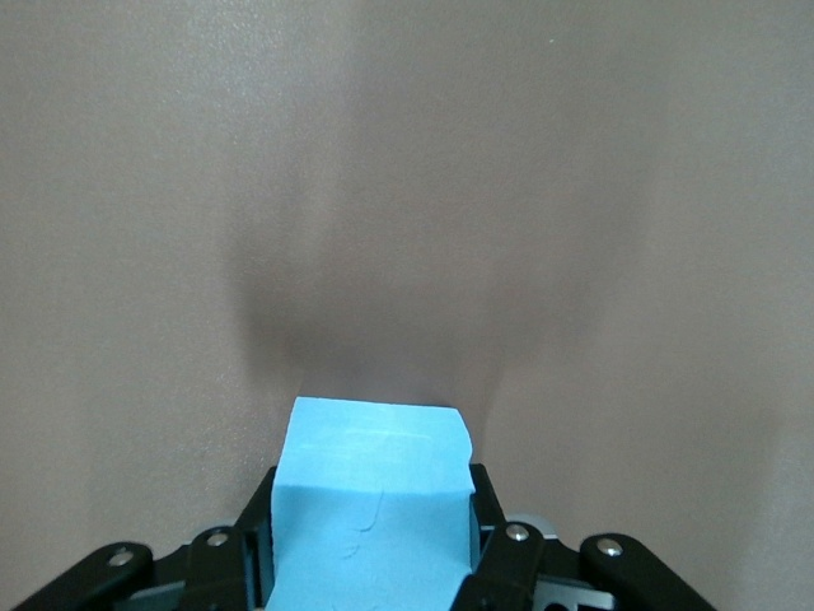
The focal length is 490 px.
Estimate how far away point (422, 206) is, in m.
0.171
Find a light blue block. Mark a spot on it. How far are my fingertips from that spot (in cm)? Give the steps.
Where the fingertips would meet: pixel (377, 486), depth ≈ 16.4 cm
Light blue block: pixel (372, 490), depth ≈ 12.5 cm
Forward = object depth − fingertip depth = 12.5 − 16.4 = -3.9 cm
Right of the fingertips ≈ 0.1 cm
Down from the fingertips ≈ -1.3 cm
Total distance = √(forward² + right² + down²) = √((-3.9)² + 0.1² + (-1.3)²) = 4.1 cm
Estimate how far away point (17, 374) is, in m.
0.164
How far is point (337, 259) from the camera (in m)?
0.171
